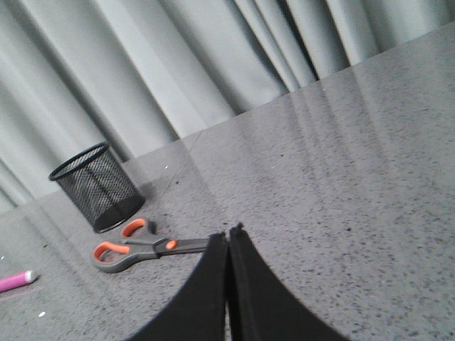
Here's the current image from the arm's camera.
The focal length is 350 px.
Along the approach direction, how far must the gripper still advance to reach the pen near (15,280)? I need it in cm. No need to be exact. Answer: 27 cm
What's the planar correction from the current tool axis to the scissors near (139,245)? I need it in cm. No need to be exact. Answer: Left: 9 cm, down: 14 cm
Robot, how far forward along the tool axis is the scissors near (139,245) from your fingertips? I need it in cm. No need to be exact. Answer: 21 cm
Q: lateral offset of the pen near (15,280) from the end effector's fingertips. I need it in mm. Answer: Left: 270 mm
